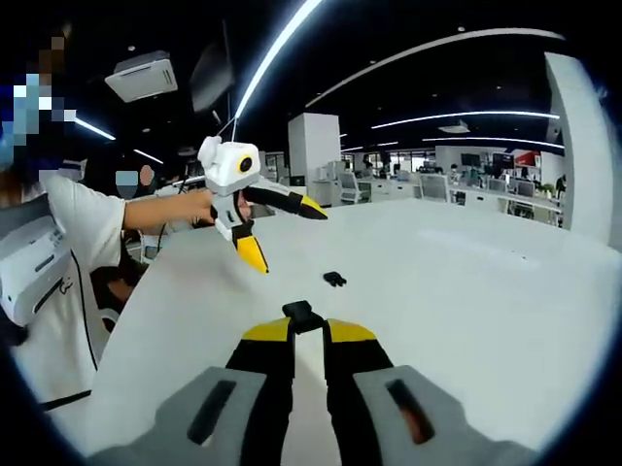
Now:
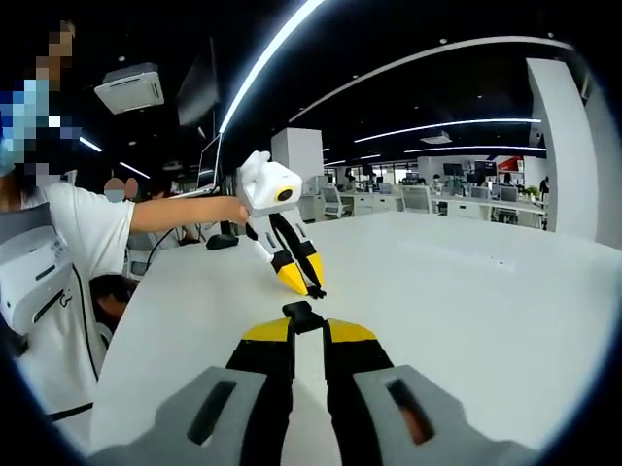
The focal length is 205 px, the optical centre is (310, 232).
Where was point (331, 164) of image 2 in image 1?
[349, 150]
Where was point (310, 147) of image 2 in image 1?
[327, 132]
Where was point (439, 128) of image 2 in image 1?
[458, 117]
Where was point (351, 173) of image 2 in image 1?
[368, 159]
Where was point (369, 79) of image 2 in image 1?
[387, 65]
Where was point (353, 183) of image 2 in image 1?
[370, 169]
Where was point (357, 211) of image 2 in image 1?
[374, 197]
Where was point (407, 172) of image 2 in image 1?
[425, 160]
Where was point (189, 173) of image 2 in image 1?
hidden
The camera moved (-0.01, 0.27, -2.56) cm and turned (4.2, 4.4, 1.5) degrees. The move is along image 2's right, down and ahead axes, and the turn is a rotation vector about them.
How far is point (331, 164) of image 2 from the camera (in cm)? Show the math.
In image 1: (349, 150)
Lens distortion: too large to triangulate
Depth: about 599.5 cm
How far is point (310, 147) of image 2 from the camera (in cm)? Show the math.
In image 1: (327, 132)
Lens distortion: too large to triangulate
Depth: about 504.1 cm
